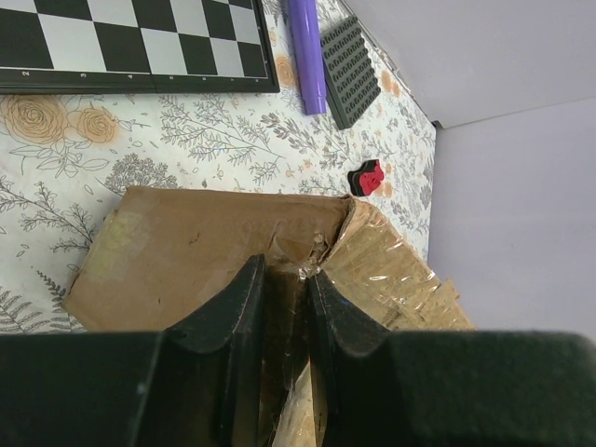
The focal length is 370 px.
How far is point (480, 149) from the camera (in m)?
0.826
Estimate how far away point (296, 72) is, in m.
0.470
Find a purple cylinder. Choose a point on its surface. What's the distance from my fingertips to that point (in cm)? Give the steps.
Where the fingertips would meet: pixel (287, 271), depth: about 14.9 cm
Purple cylinder: pixel (304, 37), depth: about 44.5 cm
Forward = object depth - fingertip depth = 44.5 - 14.9 = 29.6 cm
Right of the fingertips: about 1.9 cm
Down from the fingertips: about -25.0 cm
Total distance = sqrt(forward^2 + right^2 + down^2) = sqrt(29.6^2 + 1.9^2 + (-25.0)^2) = 38.8 cm
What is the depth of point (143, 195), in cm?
24.3
